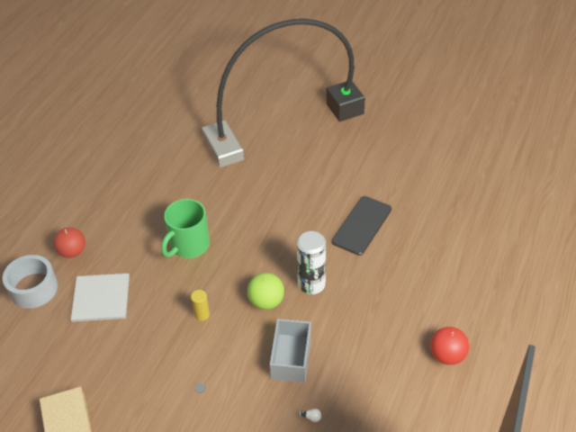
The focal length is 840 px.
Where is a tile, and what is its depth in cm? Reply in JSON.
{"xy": [100, 297], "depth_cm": 163.1}
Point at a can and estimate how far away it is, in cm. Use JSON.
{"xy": [310, 262], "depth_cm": 155.2}
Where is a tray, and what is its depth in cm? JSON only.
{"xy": [291, 350], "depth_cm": 154.6}
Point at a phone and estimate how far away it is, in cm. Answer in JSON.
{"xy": [361, 225], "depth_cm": 173.3}
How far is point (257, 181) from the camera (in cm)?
183.4
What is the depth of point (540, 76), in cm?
204.1
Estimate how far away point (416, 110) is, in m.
1.973
